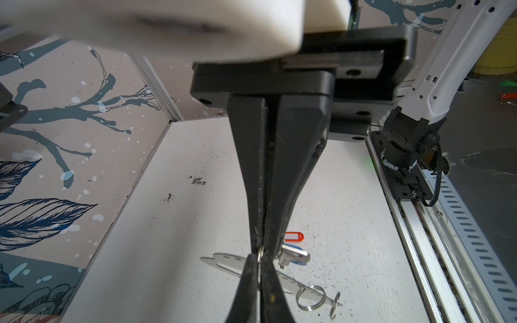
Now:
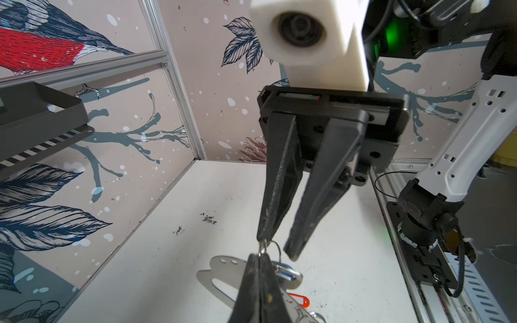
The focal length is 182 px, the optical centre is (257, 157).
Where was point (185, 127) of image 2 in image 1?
[150, 87]
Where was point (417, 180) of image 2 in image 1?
[399, 108]
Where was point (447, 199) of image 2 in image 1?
[430, 122]
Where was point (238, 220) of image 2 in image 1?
[228, 176]
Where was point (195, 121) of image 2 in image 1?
[159, 78]
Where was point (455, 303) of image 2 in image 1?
[429, 211]
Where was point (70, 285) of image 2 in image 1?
[74, 268]
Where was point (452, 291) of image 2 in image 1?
[428, 201]
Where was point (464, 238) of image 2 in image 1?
[442, 153]
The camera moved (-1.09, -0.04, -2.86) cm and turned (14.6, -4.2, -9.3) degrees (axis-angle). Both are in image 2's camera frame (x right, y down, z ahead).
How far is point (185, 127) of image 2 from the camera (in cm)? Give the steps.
Same point in image 1: (150, 87)
Lens distortion: small
With the camera's turn undone = (150, 87) rotated by (-14.6, 4.2, 9.3) degrees = (181, 124)
Shift in x = 181 - 185 = -4 px, too small to triangulate
Depth ≈ 81.8 cm
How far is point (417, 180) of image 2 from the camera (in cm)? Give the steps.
Same point in image 1: (399, 108)
Lens distortion: small
With the camera's turn undone = (399, 108) rotated by (-14.6, 4.2, 9.3) degrees = (421, 179)
Shift in x = 421 - 417 = 4 px, too small to triangulate
Depth ≈ 37.2 cm
